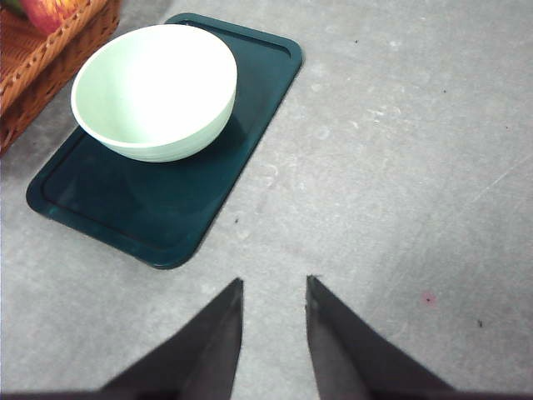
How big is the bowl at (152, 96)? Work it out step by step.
Physical size ≈ 13.2 cm
Edges: (72, 86), (234, 98)
Size in pixels = sqrt((234 - 72)^2 + (98 - 86)^2) = 162 px
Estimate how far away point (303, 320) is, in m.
0.27
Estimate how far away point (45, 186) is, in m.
0.33
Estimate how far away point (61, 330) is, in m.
0.28
